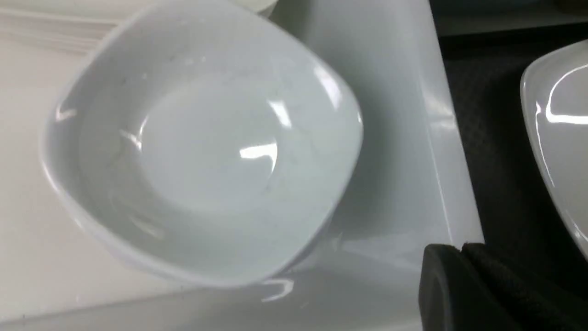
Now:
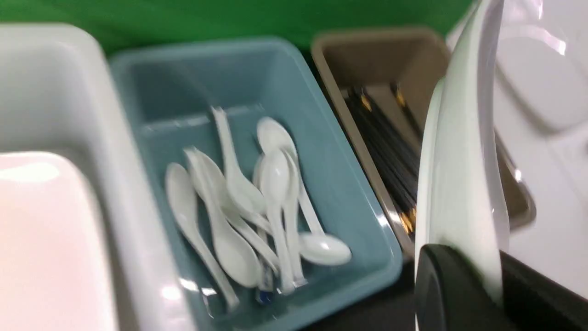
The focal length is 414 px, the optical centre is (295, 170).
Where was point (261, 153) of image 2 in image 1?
out of view
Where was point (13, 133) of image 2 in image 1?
out of view
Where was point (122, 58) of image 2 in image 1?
out of view
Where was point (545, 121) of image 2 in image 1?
out of view
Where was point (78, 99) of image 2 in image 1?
out of view
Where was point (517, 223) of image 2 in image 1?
out of view
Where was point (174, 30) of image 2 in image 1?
out of view
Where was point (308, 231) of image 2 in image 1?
out of view
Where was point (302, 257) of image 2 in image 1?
out of view
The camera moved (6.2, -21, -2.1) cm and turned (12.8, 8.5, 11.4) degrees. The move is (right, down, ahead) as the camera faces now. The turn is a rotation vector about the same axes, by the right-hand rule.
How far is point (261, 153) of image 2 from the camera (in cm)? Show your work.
Same point in image 1: out of view, so can't triangulate
Depth ≈ 51.4 cm
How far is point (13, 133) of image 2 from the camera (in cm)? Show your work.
Same point in image 1: out of view, so can't triangulate
Depth ≈ 37.5 cm
